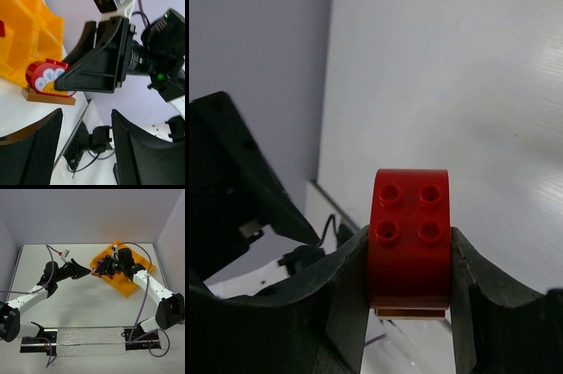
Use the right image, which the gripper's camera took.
Along its longest axis, the red rounded lego at (x=409, y=234) measures 2.5 inches.
A grasp on the red rounded lego at (x=409, y=234) requires a jaw opening of about 1.2 inches.
The distance from the camera to the red rounded lego at (x=409, y=234) is 4.8 inches.
